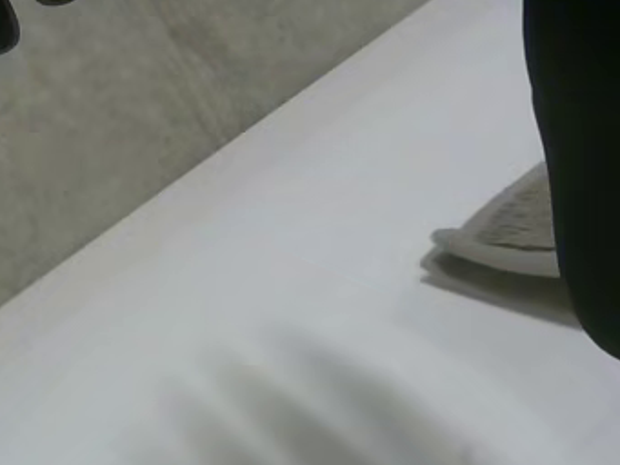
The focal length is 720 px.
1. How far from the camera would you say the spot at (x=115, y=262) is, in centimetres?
The spot at (x=115, y=262) sits 59.8 cm from the camera.
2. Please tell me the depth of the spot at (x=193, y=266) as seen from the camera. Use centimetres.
The spot at (x=193, y=266) has a depth from the camera of 52.8 cm.
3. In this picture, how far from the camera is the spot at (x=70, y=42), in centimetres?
Looking through the camera, the spot at (x=70, y=42) is about 62.8 cm away.
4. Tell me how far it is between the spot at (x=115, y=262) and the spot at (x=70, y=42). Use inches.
The distance separating the spot at (x=115, y=262) and the spot at (x=70, y=42) is roughly 8.1 in.
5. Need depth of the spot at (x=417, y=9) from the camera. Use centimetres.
Along the camera's viewing axis, the spot at (x=417, y=9) is 79.2 cm out.
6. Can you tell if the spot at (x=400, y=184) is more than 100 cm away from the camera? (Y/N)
N
